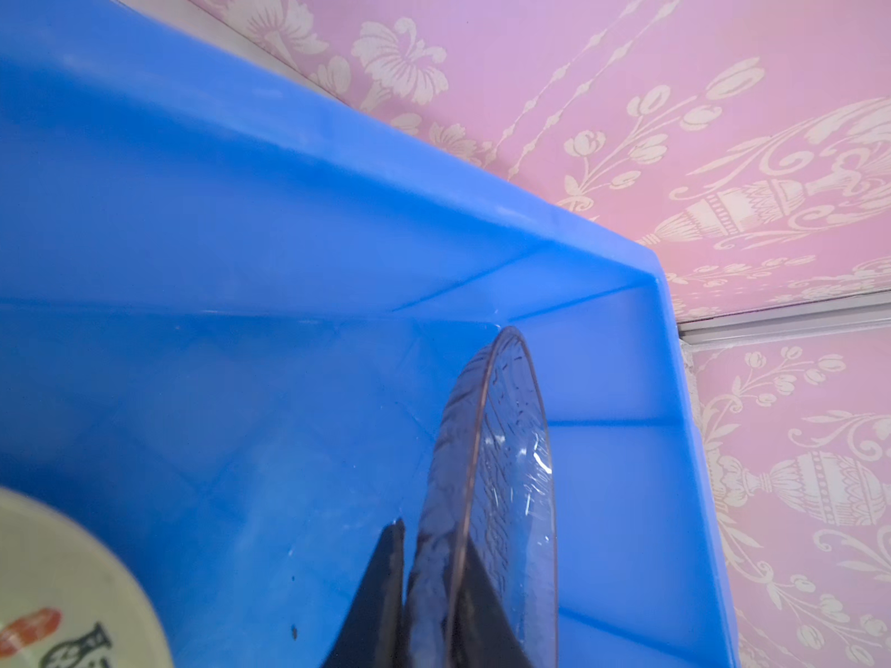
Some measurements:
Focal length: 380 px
Is the blotched cream plate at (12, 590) less than 15 centimeters from the gripper's fingertips? True or false? Answer: true
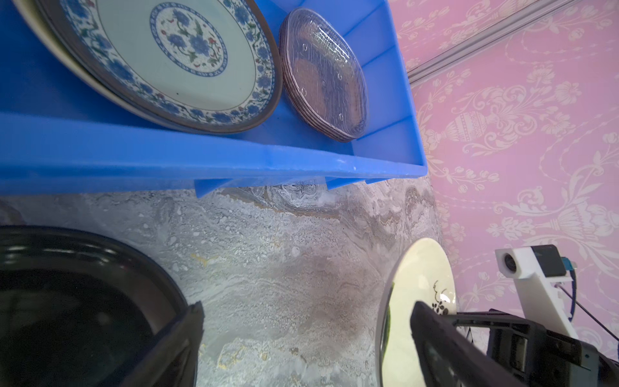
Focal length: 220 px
Is the cream plate at (420, 280) less than 29 centimeters from the gripper's fingertips? True or false? Answer: true
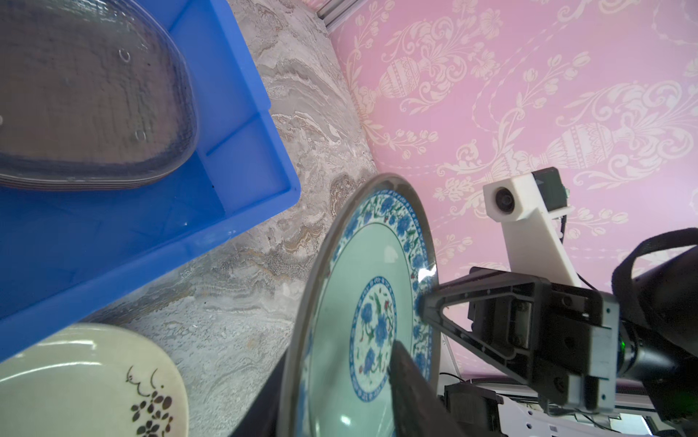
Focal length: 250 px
Is the blue bin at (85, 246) less than 9 centimeters from the gripper's fingertips? True or false? Answer: false
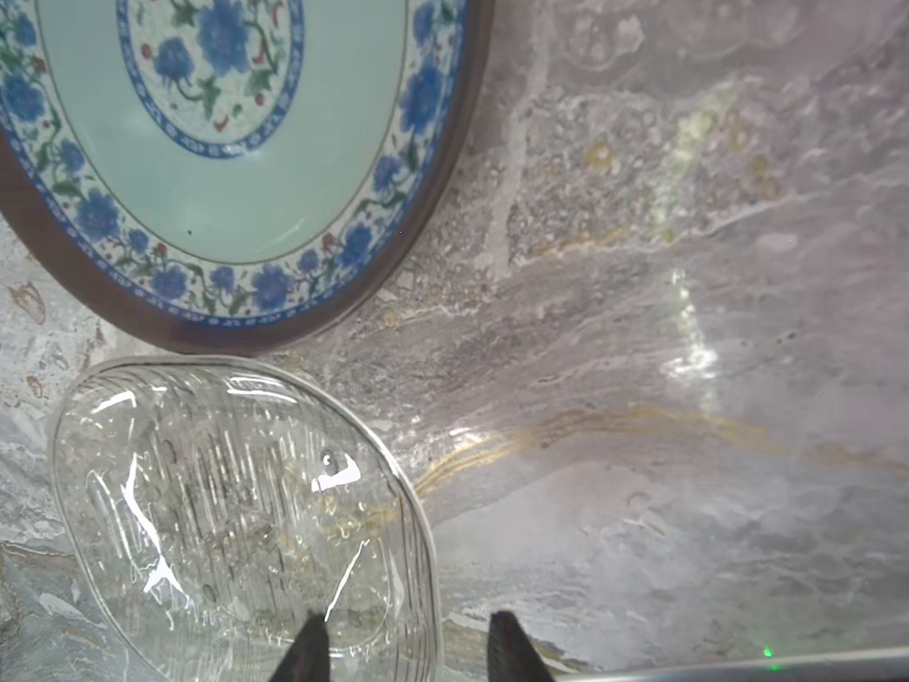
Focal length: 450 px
Is the plate at (211, 149) less than 5 centimeters from the gripper's fingertips? True or false? Answer: false
